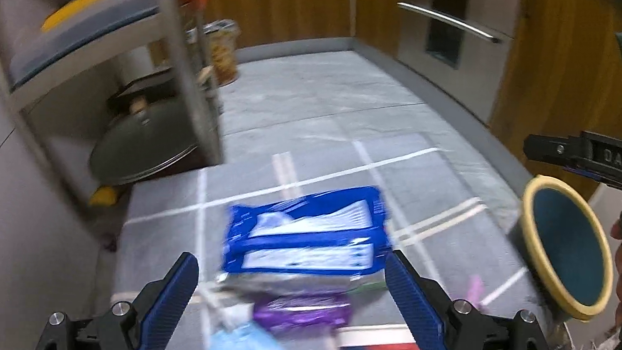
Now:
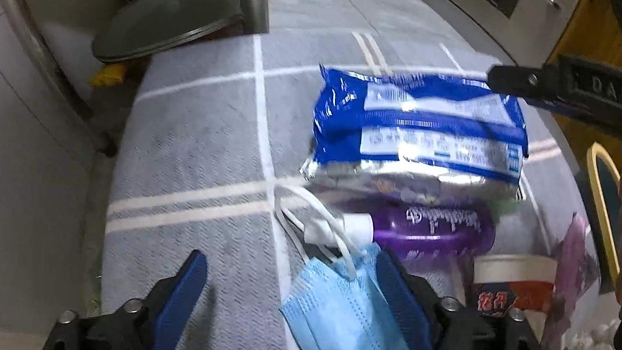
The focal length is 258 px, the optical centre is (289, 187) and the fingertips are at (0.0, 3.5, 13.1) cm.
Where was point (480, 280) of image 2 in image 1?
[345, 344]
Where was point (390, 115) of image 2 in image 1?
[265, 240]
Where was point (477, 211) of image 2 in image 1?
[333, 297]
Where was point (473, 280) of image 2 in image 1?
[340, 344]
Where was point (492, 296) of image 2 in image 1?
out of view
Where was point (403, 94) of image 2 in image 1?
[281, 219]
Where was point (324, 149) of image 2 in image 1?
[229, 264]
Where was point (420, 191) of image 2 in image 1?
[284, 288]
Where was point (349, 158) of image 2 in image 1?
[239, 270]
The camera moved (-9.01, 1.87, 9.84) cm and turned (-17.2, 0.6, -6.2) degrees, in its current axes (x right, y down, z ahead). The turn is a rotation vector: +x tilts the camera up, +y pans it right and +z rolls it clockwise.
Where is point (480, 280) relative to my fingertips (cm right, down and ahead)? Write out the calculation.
Match in image 1: (345, 344)
Lens distortion: too large to triangulate
Estimated depth ≈ 12.4 cm
Right of the camera ≈ 12.3 cm
Down from the camera ≈ 6.0 cm
From the fingertips = (right, down, depth) - fingertips = (12.3, 6.0, 12.4) - (0.0, 3.5, 13.1) = (12.3, 2.5, -0.7) cm
Between the fingers? no
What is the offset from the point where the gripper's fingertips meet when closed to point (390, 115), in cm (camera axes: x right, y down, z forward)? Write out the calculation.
Match in image 1: (265, 240)
Lens distortion: small
With the camera's turn undone = (265, 240) rotated by (17.2, -0.6, 6.2) degrees = (261, 159)
Shift in x = 261 - 390 = -129 px
Pixels from centre = 261 - 289 = -28 px
Depth = (focal length · move right - pixels from centre · move ahead) / shift = (258 · (-9.01) - (-28) · 9.84) / (-129) = (-2324.58 - (-275.52)) / (-129) = -2049.06 / (-129) = 15.9 cm
Right of the camera ≈ 6.7 cm
Down from the camera ≈ -4.8 cm
From the fingertips = (right, down, depth) - fingertips = (6.7, -4.8, 15.9) - (0.0, 3.5, 13.1) = (6.7, -8.3, 2.8) cm
Between the fingers? no
